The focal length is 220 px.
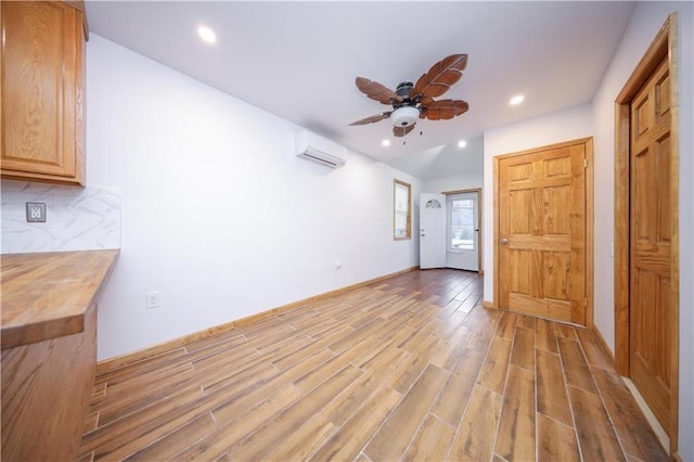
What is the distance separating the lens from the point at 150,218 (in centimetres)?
182

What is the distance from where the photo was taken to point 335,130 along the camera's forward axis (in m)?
3.08

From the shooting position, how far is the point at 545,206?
2.58 metres

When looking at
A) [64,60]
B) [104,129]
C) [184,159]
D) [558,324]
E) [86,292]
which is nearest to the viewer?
[86,292]

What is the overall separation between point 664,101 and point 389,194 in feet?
12.0

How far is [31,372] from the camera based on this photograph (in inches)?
29.0

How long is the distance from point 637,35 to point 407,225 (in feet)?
13.7

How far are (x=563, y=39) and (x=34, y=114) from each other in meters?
3.38

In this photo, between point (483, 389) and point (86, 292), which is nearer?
point (86, 292)

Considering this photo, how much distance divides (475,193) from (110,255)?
6363mm

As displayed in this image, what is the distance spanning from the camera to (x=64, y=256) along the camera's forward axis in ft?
4.36

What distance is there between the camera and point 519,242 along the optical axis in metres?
2.74

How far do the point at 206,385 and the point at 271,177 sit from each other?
6.65 feet

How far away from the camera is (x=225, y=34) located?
1.58 m

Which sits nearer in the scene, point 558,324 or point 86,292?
point 86,292

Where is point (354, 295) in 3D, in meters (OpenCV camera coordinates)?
(0.11, 1.01, 3.46)

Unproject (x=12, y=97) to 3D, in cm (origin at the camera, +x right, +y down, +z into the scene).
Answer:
(-177, -71, 117)

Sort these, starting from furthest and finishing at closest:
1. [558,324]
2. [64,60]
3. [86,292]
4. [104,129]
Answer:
[558,324] > [104,129] > [64,60] > [86,292]

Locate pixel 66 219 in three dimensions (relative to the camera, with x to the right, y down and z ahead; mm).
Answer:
(-1901, -77, 1500)

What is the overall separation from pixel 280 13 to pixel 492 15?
137 centimetres

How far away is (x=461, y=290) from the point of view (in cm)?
379

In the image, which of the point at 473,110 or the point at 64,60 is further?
the point at 473,110

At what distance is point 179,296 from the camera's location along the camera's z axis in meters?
1.97
